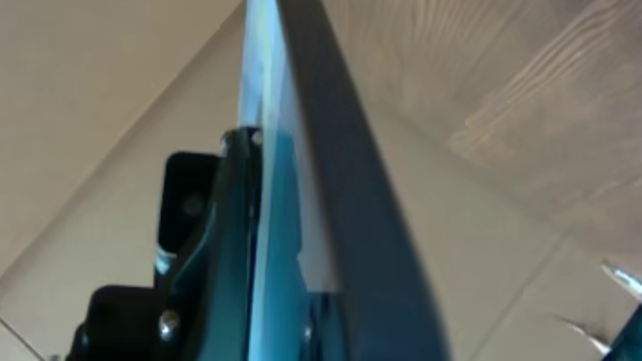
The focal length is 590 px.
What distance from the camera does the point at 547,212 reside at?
867 millimetres

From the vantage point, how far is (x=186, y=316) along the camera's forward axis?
0.488ft

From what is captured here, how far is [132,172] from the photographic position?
2.914ft

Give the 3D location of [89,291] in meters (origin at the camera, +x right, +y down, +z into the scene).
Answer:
(-0.357, 0.171, 0.878)

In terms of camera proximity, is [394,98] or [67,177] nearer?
[67,177]

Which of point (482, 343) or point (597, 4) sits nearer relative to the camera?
point (597, 4)

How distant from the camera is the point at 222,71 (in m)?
0.92

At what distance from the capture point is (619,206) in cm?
69.5

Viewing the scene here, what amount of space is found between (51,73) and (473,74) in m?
0.45

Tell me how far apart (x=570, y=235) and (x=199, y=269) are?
0.85 metres

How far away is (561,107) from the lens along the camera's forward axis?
1.932 ft

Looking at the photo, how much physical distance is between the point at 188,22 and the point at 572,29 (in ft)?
1.65

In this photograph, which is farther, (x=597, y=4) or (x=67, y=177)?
(x=67, y=177)

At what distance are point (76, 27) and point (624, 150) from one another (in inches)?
22.02

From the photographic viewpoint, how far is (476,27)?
0.56m

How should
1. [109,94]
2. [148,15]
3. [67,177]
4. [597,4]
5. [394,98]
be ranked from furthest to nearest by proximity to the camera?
[394,98] → [67,177] → [109,94] → [148,15] → [597,4]

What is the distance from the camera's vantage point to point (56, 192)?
78.6 cm

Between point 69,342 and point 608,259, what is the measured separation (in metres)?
0.81

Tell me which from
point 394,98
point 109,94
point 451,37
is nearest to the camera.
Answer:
point 451,37

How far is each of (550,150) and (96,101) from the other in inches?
21.59

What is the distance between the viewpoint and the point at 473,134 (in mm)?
796

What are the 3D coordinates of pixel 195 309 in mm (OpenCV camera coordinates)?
(-32, 33, 149)

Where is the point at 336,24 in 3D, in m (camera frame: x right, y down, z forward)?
(0.018, -0.201, 0.762)
